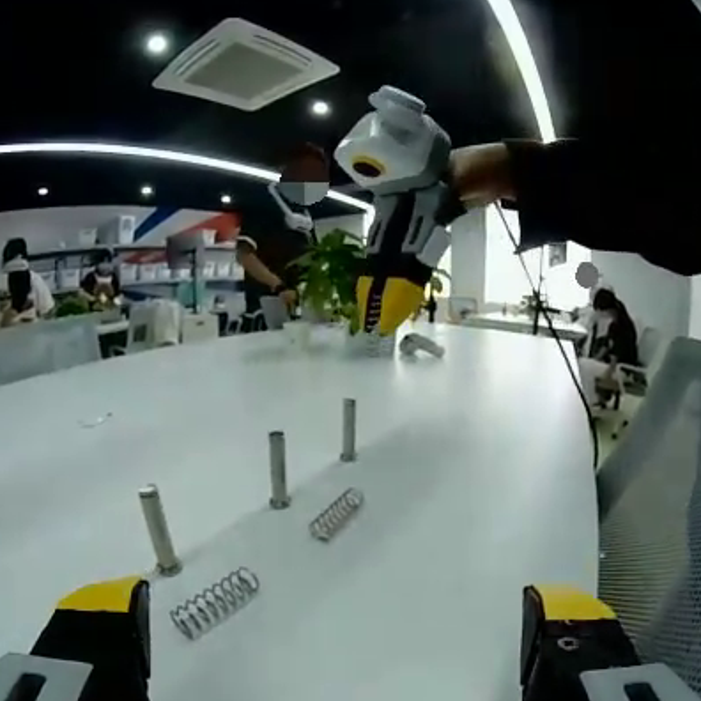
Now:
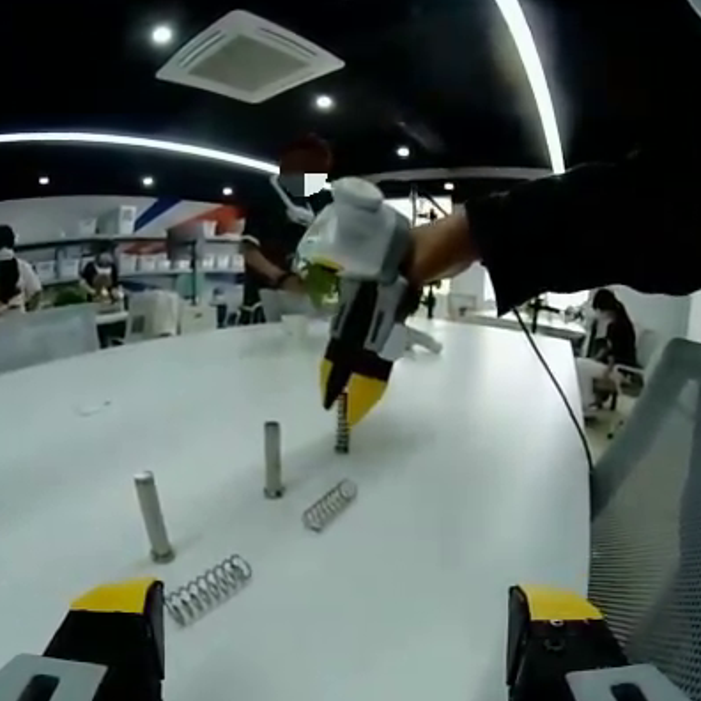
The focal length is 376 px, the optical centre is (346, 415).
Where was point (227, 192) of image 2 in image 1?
[226, 200]
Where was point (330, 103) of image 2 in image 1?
[326, 109]
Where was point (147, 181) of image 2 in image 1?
[146, 190]
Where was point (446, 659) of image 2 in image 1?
[458, 668]
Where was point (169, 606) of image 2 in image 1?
[174, 617]
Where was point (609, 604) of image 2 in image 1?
[618, 606]
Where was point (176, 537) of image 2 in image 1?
[182, 550]
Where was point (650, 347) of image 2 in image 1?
[652, 346]
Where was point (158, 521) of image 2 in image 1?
[163, 534]
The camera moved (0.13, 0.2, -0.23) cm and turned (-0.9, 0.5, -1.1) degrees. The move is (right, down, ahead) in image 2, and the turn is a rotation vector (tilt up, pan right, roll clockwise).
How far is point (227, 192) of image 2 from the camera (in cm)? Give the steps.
Same point in image 1: (226, 200)
Lens distortion: too large to triangulate
Depth ~ 447.4 cm
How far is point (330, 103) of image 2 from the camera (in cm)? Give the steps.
Same point in image 1: (326, 109)
Lens distortion: too large to triangulate
Depth ~ 284.2 cm
